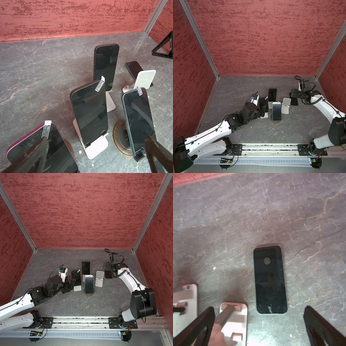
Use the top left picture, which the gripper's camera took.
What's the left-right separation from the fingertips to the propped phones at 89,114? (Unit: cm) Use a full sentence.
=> I need to move sideways to line up with the propped phones at 89,114, and the move is 1.3cm to the left.
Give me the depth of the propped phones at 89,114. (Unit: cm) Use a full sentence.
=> Relative to the camera, the propped phones at 89,114 sits at a depth of 19.9cm.
